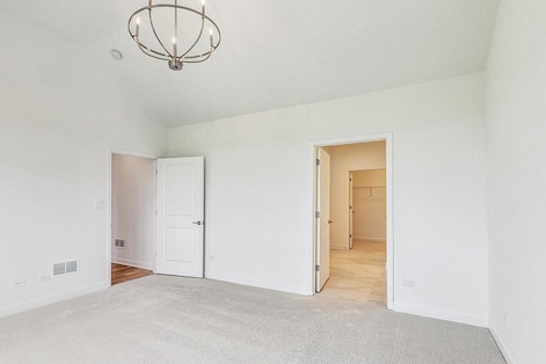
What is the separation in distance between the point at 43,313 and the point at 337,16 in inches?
179

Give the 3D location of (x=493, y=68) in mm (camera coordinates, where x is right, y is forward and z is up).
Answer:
(2036, 3198, 1046)

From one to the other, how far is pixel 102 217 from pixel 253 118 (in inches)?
108

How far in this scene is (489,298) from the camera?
3369 millimetres

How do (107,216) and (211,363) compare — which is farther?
(107,216)

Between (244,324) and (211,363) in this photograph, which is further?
(244,324)

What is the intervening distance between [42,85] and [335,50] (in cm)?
358

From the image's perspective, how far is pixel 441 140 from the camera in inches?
148

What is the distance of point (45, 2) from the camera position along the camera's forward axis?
10.5 ft

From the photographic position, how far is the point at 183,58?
7.98ft

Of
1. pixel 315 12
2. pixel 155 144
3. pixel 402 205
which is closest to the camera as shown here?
pixel 315 12

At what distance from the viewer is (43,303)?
3464 mm

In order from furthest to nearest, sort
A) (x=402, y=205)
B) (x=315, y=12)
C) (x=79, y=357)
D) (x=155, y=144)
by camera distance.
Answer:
(x=155, y=144), (x=402, y=205), (x=315, y=12), (x=79, y=357)

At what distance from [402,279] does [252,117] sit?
3.09m

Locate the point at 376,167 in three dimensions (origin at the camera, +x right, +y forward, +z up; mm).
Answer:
(2582, 8242, 342)

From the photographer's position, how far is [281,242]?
4.55m

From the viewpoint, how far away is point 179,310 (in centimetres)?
351

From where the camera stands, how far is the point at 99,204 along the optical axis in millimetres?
4219

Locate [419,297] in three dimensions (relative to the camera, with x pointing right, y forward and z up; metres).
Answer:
(1.68, 3.73, -1.36)

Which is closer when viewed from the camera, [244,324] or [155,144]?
[244,324]

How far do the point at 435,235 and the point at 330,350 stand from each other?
1873 mm

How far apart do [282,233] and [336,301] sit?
1.18m

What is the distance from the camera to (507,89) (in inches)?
107
